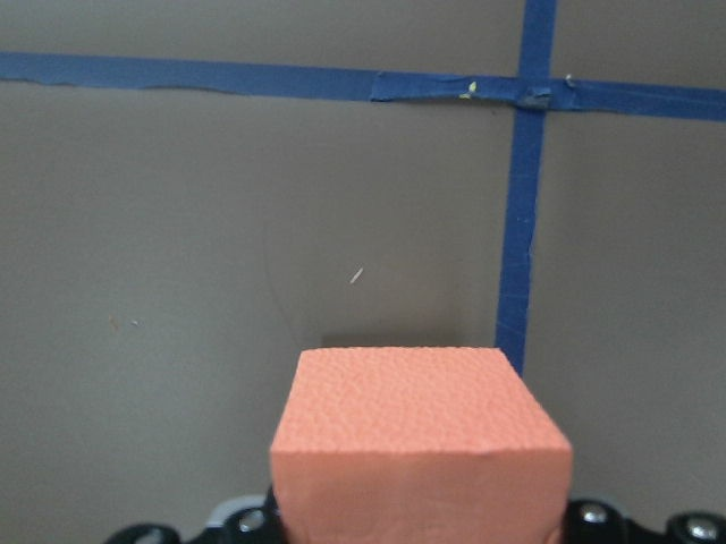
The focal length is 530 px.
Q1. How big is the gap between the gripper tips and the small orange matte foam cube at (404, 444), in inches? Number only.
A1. 2.1

